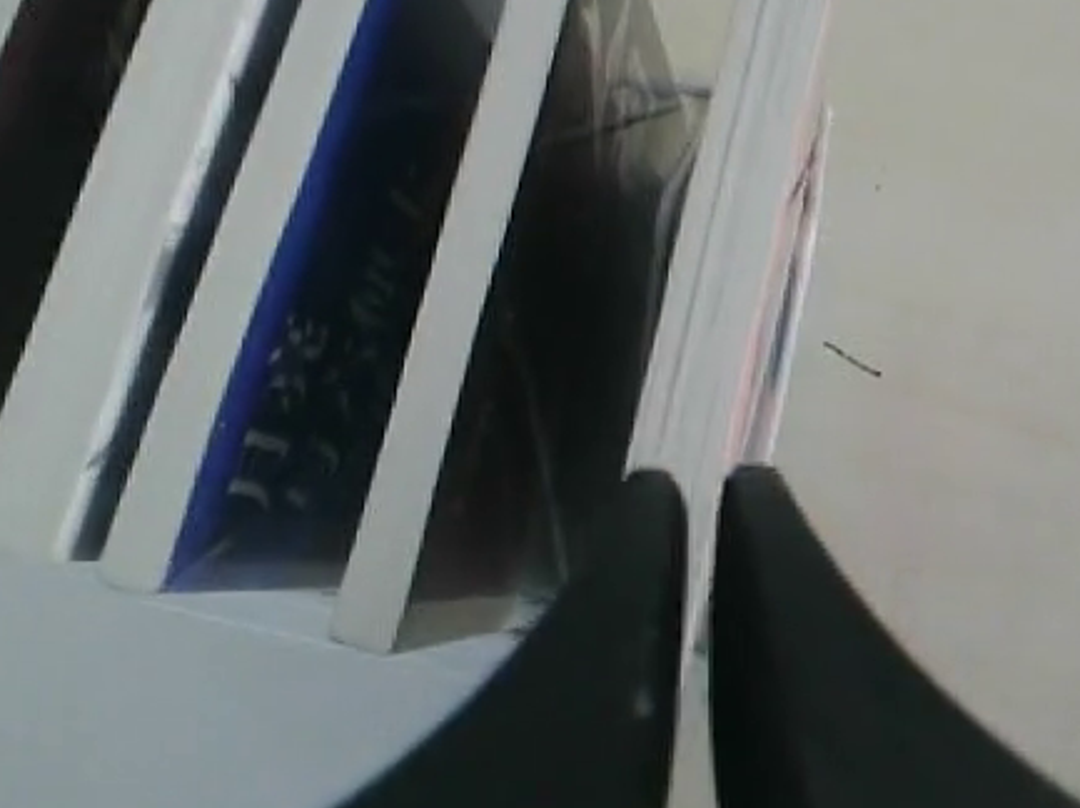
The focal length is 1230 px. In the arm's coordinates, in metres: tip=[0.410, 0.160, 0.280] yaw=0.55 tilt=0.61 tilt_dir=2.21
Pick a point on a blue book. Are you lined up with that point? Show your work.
Blue book: at (330, 270)
Where the gripper would land if lowered vertically: (744, 543)
Offset right in the picture ≈ -0.077 m
Offset up in the picture ≈ 0.049 m
Picture right, in the arm's axes = (cos(yaw), sin(yaw)) = (cos(0.55), sin(0.55)) = (0.853, 0.523)
Picture up, in the arm's axes = (-sin(yaw), cos(yaw)) = (-0.523, 0.853)
Move = offset right · picture right + offset up · picture up = -0.077 · (0.853, 0.523) + 0.049 · (-0.523, 0.853) = (-0.091, 0.002) m
New position = tip + move = (0.410, 0.160) + (-0.091, 0.002) = (0.319, 0.162) m
Length of the move = √((-0.091)² + 0.002²) = 0.091 m
Lined up (within 0.02 m)? 0.091 ≥ 0.02, so no
